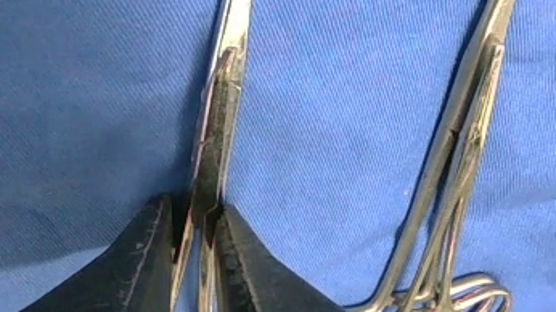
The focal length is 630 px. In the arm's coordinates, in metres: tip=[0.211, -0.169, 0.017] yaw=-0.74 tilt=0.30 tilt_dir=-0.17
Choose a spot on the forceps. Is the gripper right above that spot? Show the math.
Forceps: at (468, 126)
Going straight down, the gripper lands at: (191, 209)
Gap right in the image ≈ 0.064 m
Gap up in the image ≈ 0.019 m
Image right, in the arm's axes = (cos(yaw), sin(yaw)) = (cos(-0.74), sin(-0.74)) = (0.738, -0.674)
Image up, in the arm's axes = (-sin(yaw), cos(yaw)) = (0.674, 0.738)
Move = gap right · image right + gap up · image up = 0.064 · (0.738, -0.674) + 0.019 · (0.674, 0.738) = (0.060, -0.029) m
Target = tip + move = (0.211, -0.169) + (0.060, -0.029) = (0.271, -0.198) m
Length of the move = √(0.060² + (-0.029)²) = 0.067 m
Lined up (within 0.02 m)? 0.067 ≥ 0.02, so no
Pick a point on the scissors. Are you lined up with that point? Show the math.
Scissors: at (227, 45)
Going straight down, the gripper lands at: (191, 209)
Gap right in the image ≈ 0.006 m
Gap up in the image ≈ 0.048 m
Image right, in the arm's axes = (cos(yaw), sin(yaw)) = (cos(-0.74), sin(-0.74)) = (0.738, -0.674)
Image up, in the arm's axes = (-sin(yaw), cos(yaw)) = (0.674, 0.738)
Move = gap right · image right + gap up · image up = 0.006 · (0.738, -0.674) + 0.048 · (0.674, 0.738) = (0.037, 0.031) m
Target = tip + move = (0.211, -0.169) + (0.037, 0.031) = (0.248, -0.138) m
Length of the move = √(0.037² + 0.031²) = 0.048 m
Lined up (within 0.02 m)? 0.048 ≥ 0.02, so no
